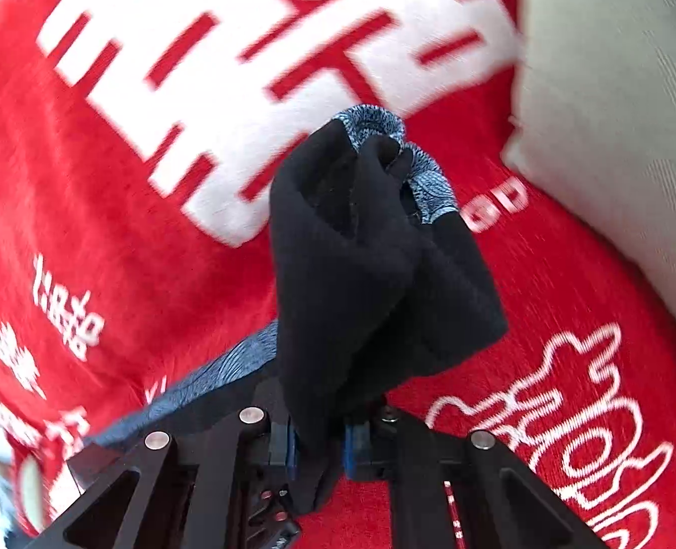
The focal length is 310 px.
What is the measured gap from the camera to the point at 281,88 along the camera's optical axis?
19.5 cm

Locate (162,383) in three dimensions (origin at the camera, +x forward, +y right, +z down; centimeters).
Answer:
(39.1, -26.3, 16.7)

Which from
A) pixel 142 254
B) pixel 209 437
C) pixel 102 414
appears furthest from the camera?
pixel 102 414

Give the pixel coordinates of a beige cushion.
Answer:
(626, 110)

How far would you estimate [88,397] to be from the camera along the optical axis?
44.6 cm

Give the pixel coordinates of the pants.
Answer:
(365, 256)

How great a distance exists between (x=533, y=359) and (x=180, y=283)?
12.70 inches

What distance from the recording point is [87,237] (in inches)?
9.28

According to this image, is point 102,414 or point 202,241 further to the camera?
point 102,414

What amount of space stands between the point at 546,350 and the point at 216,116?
11.25 inches

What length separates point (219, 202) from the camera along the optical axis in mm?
244

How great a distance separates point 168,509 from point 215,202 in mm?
236

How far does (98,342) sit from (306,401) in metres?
0.417

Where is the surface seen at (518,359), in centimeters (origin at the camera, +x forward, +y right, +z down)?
(17.3, 12.0, 5.5)

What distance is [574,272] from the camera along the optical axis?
17.1 centimetres

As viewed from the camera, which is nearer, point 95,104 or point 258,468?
point 258,468

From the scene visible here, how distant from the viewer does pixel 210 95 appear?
7.45 inches

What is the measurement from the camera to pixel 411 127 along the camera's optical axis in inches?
9.14

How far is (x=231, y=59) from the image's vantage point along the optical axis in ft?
0.578
